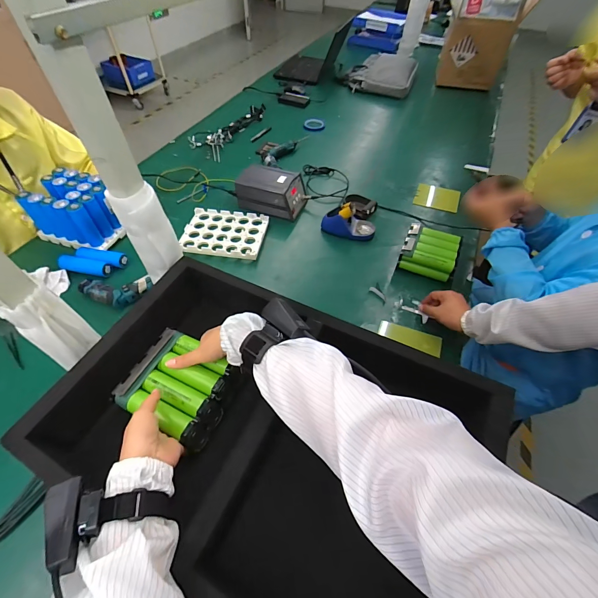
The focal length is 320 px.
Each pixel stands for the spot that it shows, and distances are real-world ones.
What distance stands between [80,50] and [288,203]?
2.063ft

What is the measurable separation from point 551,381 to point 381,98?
4.594ft

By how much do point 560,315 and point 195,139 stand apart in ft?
4.157

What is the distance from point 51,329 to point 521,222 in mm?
1011

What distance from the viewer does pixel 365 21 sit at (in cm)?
176.8

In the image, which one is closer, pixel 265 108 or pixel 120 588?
pixel 120 588

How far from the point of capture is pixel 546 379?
2.446 feet

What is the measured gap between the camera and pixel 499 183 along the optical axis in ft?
2.330

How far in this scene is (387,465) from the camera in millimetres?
260

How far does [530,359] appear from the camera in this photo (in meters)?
0.733

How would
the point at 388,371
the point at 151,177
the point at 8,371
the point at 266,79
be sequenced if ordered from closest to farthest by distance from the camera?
the point at 388,371
the point at 8,371
the point at 151,177
the point at 266,79

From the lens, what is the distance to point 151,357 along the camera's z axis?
494mm

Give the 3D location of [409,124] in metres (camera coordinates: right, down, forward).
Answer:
(0.597, -0.946, 1.726)

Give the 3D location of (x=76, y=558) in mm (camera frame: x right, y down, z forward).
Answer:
(-196, 228, 280)

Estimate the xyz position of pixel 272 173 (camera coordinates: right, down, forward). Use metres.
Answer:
(-0.080, -0.377, 0.957)

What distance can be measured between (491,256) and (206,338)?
0.631 meters

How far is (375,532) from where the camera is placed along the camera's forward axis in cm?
26.5

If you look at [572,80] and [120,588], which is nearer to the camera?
[120,588]

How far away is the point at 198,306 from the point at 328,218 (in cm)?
48.7

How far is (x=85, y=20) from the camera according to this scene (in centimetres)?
34.8

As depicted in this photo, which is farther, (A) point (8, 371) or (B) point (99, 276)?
(B) point (99, 276)

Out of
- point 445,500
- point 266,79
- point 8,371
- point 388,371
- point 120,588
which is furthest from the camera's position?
point 266,79

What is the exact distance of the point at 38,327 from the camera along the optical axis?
1.405 ft
